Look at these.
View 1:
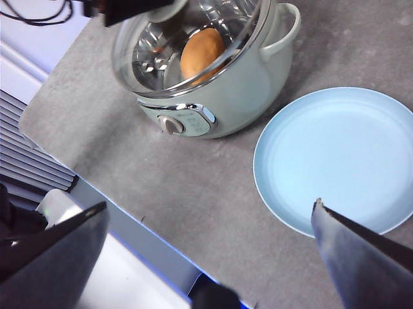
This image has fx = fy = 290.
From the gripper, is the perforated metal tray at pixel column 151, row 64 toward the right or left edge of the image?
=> left
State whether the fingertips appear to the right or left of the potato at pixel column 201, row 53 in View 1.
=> right
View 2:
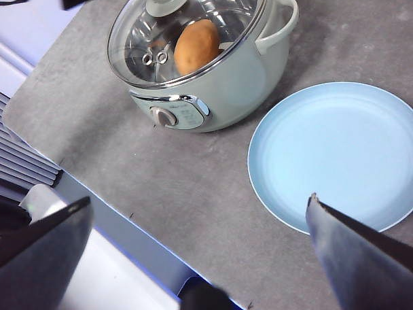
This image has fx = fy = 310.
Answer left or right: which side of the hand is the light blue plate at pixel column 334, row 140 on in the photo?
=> right
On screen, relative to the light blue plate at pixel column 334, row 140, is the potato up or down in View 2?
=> up
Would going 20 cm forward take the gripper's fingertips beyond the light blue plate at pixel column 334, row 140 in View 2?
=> no
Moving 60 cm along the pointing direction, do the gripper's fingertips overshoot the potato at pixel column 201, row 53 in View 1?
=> yes
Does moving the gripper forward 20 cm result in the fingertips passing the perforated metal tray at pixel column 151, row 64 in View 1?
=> no
